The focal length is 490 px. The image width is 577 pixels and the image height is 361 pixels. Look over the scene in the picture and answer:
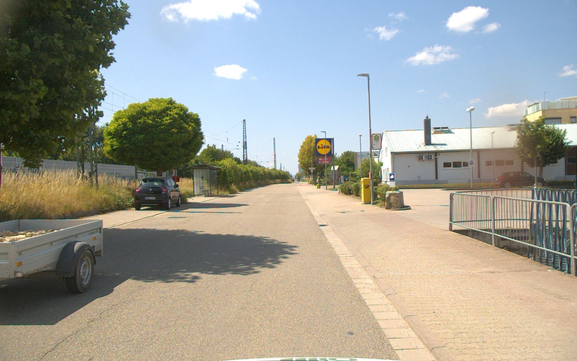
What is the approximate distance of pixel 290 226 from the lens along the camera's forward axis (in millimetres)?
15144

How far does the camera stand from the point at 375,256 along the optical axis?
922 centimetres

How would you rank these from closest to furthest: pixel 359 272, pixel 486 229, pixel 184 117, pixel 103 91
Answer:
pixel 359 272 < pixel 486 229 < pixel 103 91 < pixel 184 117

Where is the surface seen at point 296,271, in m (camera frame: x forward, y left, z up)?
(7.91, -0.05, -1.46)

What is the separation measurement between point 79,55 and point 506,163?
56.0 m

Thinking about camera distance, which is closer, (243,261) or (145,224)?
(243,261)

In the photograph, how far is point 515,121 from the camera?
38.8 metres

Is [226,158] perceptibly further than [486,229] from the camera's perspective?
Yes

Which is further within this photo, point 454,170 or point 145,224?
point 454,170

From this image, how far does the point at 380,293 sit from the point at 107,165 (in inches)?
2727

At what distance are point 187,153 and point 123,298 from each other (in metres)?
22.6

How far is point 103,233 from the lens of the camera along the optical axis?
7.78 m

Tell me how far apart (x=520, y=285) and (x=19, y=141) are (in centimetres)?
1153

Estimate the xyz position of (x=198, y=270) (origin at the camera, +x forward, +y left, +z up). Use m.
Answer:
(8.04, 1.57, -1.47)

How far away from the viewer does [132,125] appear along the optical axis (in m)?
26.2

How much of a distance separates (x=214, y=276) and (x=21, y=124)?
8258 millimetres

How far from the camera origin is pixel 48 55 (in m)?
10.6

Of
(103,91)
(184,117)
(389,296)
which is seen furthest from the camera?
(184,117)

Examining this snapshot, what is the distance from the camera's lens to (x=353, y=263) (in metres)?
8.75

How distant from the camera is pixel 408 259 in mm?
8783

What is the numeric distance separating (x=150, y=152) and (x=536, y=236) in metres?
21.9

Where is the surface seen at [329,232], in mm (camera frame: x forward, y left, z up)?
(13593, -1009, -1456)

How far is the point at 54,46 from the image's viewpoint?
11.5m
